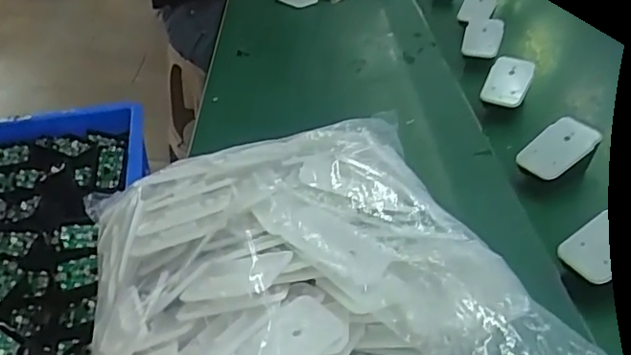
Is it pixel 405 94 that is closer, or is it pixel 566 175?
pixel 566 175

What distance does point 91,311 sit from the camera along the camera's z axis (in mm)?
613

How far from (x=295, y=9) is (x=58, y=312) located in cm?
49.9

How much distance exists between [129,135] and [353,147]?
555 millimetres

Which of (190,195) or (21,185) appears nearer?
(190,195)

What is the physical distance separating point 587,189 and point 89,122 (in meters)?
0.654

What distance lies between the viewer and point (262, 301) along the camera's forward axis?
338 mm

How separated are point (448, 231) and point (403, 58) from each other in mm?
331

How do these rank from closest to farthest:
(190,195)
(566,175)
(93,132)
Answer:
(190,195) → (566,175) → (93,132)

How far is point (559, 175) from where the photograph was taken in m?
0.479

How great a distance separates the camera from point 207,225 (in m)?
0.388

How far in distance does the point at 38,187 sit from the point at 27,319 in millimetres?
166

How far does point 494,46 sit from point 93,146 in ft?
1.721

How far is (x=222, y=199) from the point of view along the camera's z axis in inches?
15.85

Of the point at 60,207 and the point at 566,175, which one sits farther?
the point at 60,207

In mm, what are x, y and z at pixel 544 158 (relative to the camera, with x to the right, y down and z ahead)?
(192, -16, 485)

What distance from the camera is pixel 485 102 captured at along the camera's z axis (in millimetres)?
576

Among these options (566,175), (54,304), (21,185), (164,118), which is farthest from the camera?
(164,118)

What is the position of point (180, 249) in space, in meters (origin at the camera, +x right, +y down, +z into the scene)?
(-0.091, 0.049, 0.388)

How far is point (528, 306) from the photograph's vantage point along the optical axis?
0.283 meters

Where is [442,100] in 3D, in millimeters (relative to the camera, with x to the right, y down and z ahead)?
(138, -84, 626)

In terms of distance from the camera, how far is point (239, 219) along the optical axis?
38.6cm

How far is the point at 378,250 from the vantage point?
0.354 meters
